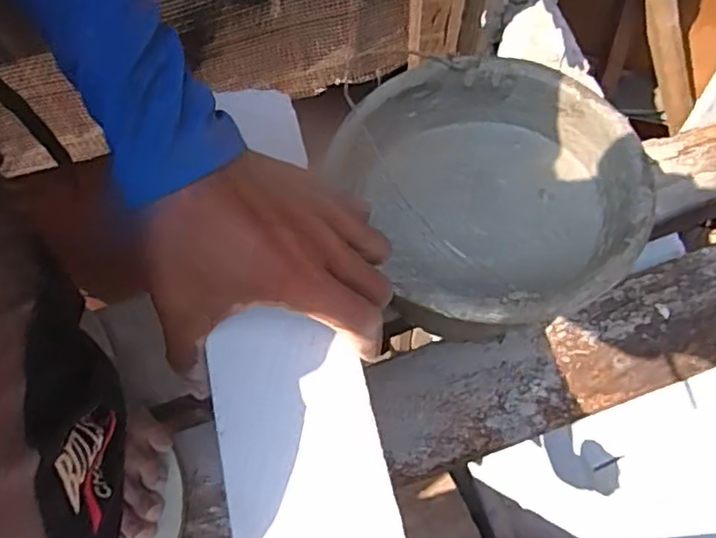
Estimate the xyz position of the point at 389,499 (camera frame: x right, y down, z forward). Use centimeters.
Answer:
(1.5, 10.9, 29.2)

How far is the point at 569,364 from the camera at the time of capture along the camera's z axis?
0.59 meters

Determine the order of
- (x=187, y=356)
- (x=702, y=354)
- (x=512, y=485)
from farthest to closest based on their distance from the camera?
(x=512, y=485) → (x=702, y=354) → (x=187, y=356)

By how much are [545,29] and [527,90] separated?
1.367 feet

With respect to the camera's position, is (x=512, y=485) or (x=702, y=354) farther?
(x=512, y=485)

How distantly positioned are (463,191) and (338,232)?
0.26 m

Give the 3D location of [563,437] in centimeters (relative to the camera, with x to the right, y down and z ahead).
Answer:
(34.4, 28.2, 103.4)

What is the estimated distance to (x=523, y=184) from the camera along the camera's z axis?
0.55 m

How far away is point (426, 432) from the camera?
0.58m

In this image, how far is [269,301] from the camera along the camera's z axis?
0.30 metres

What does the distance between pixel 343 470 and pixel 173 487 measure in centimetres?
31.5

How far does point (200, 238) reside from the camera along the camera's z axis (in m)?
0.29

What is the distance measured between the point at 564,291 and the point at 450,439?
205mm

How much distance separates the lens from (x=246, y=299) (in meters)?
0.30

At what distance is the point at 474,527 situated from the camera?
2036mm

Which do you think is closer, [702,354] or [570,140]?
[570,140]

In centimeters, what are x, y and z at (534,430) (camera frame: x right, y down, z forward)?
(16.6, 15.3, 58.3)

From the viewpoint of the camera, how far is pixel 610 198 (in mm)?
502

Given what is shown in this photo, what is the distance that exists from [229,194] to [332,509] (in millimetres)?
155

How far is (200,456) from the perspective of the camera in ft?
1.87

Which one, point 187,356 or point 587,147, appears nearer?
point 187,356

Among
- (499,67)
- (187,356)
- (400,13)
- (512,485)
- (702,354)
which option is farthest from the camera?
(512,485)

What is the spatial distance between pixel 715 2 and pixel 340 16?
33.41 inches
